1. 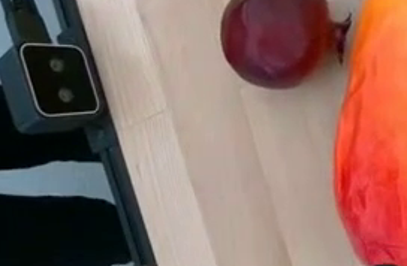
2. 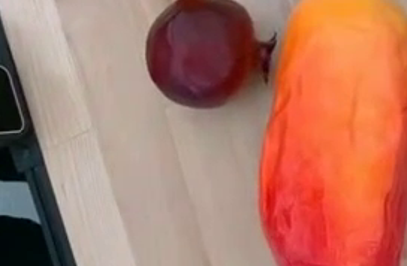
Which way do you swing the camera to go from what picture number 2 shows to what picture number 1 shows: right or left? left
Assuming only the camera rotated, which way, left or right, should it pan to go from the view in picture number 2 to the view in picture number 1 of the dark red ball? left
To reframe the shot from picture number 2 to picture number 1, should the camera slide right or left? left
